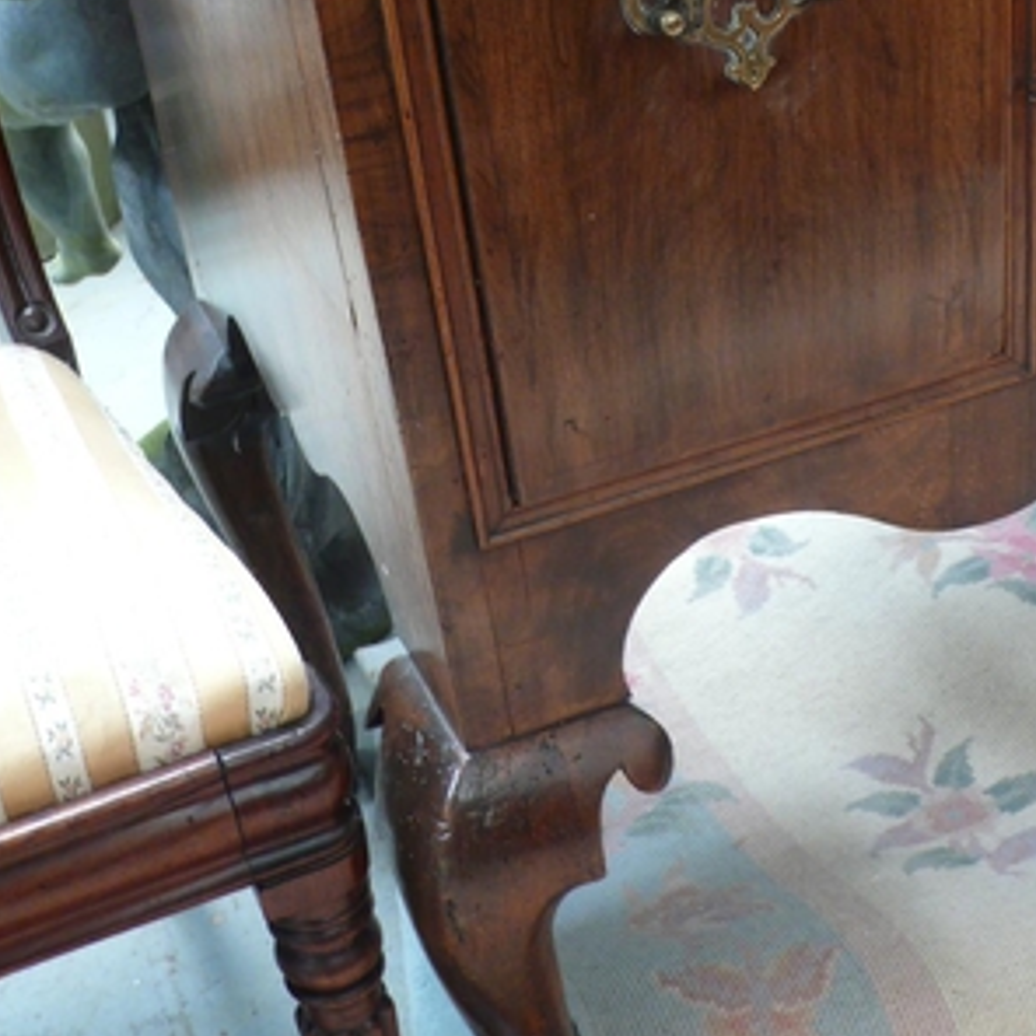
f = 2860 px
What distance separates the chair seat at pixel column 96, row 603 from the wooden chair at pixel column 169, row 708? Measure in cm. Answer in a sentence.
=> The chair seat at pixel column 96, row 603 and the wooden chair at pixel column 169, row 708 sit about 7.6 centimeters from each other.
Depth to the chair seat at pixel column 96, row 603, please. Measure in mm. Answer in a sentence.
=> From the lens, the chair seat at pixel column 96, row 603 is about 1521 millimeters away.
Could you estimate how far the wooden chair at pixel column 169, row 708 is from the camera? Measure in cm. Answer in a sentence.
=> From where the picture was taken, the wooden chair at pixel column 169, row 708 is about 149.1 centimeters away.
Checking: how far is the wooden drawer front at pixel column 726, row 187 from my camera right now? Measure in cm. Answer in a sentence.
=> In camera coordinates, the wooden drawer front at pixel column 726, row 187 has a depth of 143.2 centimeters.
